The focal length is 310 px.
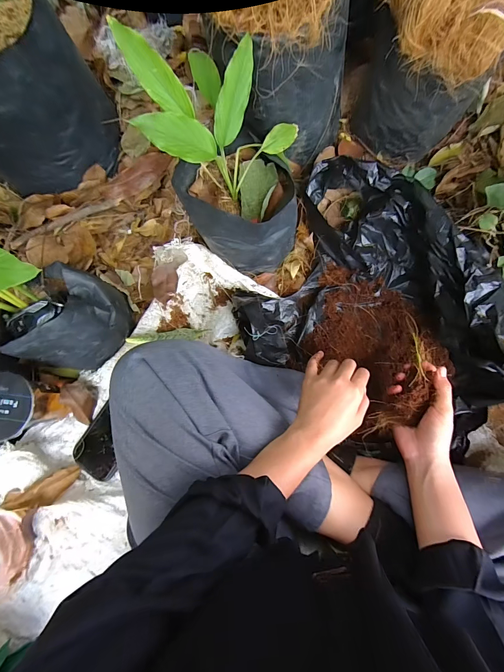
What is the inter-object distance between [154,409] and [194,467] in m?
0.077

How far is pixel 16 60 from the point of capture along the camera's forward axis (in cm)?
39.1

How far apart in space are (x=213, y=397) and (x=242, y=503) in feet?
0.370

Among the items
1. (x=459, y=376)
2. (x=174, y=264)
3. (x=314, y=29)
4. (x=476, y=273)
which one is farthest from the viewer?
(x=174, y=264)

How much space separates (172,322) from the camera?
53.4 cm

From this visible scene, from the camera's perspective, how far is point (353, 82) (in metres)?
0.535

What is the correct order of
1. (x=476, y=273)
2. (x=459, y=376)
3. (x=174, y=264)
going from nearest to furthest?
(x=476, y=273) → (x=459, y=376) → (x=174, y=264)

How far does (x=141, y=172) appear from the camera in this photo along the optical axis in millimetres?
595

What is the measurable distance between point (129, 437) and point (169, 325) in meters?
0.231

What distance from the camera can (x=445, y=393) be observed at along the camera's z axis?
1.229 feet

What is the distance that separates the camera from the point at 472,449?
460 millimetres

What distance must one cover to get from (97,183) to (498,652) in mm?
830

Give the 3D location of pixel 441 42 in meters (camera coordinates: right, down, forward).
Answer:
(0.203, -0.313, 0.326)

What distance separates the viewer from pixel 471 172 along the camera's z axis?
470 mm

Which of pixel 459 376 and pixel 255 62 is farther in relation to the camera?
pixel 459 376

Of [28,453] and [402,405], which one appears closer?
[402,405]

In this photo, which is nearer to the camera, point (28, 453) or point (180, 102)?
point (180, 102)

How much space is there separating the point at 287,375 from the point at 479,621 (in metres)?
0.322

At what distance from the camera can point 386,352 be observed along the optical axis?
0.498 metres

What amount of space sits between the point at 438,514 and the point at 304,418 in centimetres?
17.7

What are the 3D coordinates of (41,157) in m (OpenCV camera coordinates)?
(-0.354, -0.300, 0.514)

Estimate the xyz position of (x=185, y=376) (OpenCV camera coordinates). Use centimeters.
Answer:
(-7.6, 4.6, 35.1)

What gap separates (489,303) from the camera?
1.290ft
